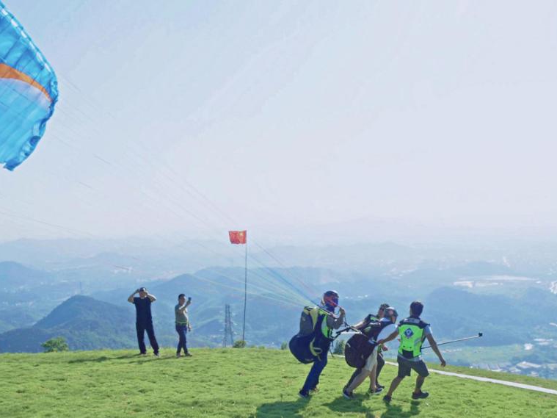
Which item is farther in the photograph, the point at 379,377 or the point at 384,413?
the point at 379,377

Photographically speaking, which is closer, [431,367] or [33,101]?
[33,101]

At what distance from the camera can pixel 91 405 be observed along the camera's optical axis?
1009 cm

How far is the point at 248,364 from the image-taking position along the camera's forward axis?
15.9m

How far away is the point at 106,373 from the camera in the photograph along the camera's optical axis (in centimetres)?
1333

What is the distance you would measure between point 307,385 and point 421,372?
276 centimetres

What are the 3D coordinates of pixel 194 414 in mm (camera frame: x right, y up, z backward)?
(-1775, -4395, -9456)

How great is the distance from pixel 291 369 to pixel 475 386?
597 centimetres

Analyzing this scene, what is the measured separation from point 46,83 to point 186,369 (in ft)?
31.8

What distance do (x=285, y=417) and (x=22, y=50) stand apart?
11.6 m

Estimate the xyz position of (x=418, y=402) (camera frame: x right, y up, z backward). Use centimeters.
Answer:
(356, -488, -1072)

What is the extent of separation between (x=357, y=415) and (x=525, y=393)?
7046mm

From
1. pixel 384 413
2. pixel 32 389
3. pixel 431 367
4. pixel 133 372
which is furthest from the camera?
pixel 431 367

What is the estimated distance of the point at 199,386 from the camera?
1205cm

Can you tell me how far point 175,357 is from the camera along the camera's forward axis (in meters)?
16.7

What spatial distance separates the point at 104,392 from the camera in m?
11.2

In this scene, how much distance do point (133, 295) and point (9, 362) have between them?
459 centimetres

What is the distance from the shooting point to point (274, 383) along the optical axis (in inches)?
492

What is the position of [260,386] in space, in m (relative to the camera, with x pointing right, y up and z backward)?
(-0.46, -4.96, -12.25)

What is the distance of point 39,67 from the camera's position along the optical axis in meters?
12.9

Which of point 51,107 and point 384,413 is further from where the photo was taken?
point 51,107

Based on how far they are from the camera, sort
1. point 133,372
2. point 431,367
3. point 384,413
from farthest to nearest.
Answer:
point 431,367
point 133,372
point 384,413

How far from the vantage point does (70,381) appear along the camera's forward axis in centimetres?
1231
